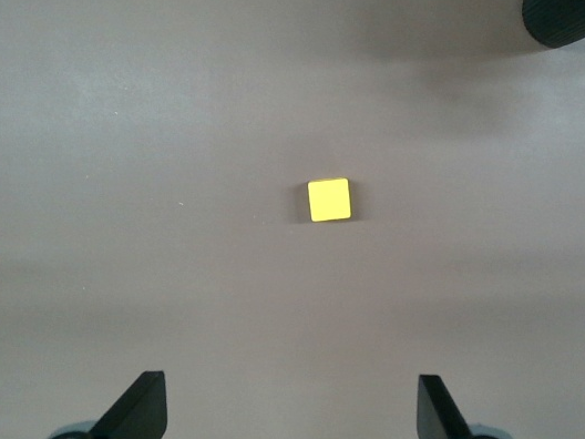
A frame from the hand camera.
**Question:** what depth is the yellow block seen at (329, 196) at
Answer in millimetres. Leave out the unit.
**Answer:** 535

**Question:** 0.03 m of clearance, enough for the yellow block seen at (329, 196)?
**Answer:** no

